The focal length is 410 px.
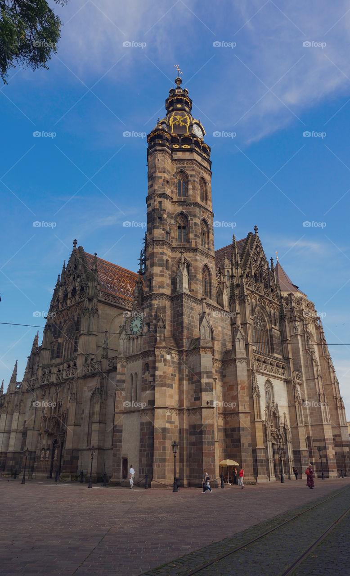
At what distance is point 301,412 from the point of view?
38531 mm

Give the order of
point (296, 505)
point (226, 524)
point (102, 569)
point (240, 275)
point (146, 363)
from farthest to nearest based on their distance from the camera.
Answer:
point (240, 275), point (146, 363), point (296, 505), point (226, 524), point (102, 569)

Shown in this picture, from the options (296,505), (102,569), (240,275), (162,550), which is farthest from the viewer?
(240,275)

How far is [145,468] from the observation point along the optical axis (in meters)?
28.0

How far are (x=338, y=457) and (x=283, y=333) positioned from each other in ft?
53.3

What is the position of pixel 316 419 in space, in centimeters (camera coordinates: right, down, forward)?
(1471, 1368, 4291)

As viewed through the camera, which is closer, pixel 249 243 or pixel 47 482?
pixel 47 482

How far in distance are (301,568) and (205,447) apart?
2052 centimetres

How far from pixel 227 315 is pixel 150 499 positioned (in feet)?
63.3

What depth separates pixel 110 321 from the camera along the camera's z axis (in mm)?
43031

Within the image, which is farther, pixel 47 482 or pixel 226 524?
pixel 47 482

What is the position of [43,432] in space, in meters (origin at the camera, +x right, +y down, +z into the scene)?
(-13.35, 14.68, 41.88)

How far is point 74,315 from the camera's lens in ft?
146

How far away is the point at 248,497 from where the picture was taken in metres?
20.3

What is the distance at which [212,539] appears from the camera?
10.0 metres

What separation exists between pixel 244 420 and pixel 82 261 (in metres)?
25.8

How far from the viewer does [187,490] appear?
25719mm

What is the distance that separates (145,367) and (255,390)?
29.9ft

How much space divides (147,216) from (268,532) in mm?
28481

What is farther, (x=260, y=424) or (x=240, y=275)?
(x=240, y=275)

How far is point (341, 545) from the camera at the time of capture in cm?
950

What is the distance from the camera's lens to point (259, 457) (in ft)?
101

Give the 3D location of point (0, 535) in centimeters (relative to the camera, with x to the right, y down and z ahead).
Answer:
(-440, 623, 1035)
